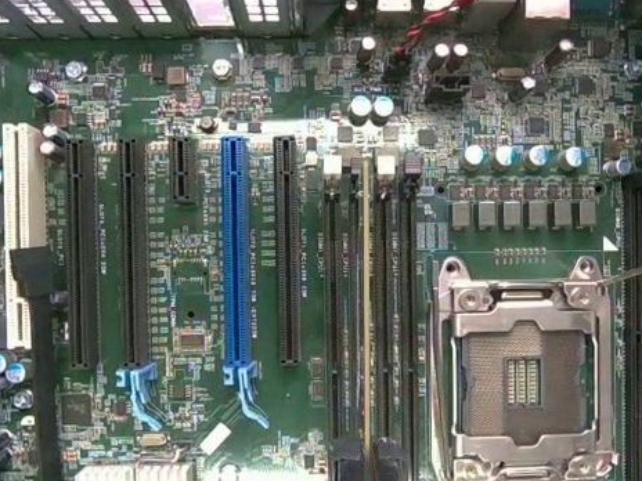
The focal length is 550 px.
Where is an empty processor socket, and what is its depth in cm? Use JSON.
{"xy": [523, 375], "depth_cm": 22.5}
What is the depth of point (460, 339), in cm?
22.5
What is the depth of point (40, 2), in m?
0.19
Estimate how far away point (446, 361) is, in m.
0.23
